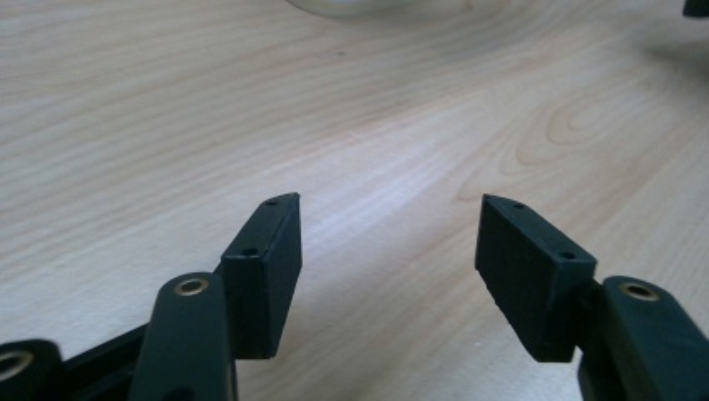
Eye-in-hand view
[request] What is the distance between the camera and the point at (238, 94)? In cm, please. Roughly is fine.
[reply] around 17 centimetres
[request] Tell me the distance from the viewpoint to the point at (524, 184). In cm, please. Roughly is fine.
[reply] around 17 centimetres
[request] How far away from the viewer does the point at (457, 15) sit? In cm, please. Roughly is fine.
[reply] around 26 centimetres
[request] Quick sanity check: the point at (524, 97) more than 46 centimetres out from the camera? Return a boolean.
[reply] false
[request] The point at (462, 243) is how far from the camera? In cm, please. Roughly is fine.
[reply] around 15 centimetres
